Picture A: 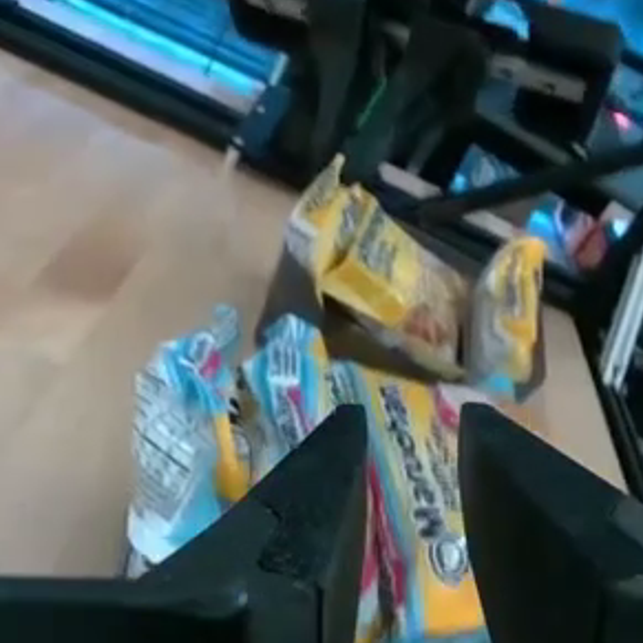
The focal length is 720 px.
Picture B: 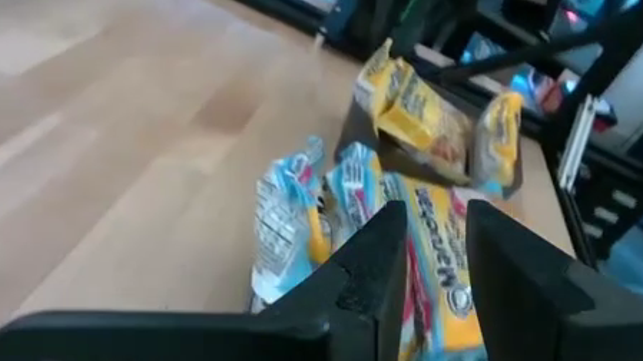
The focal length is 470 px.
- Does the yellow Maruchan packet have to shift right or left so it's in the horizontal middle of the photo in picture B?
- Left
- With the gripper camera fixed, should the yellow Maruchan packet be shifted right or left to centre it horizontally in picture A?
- Left
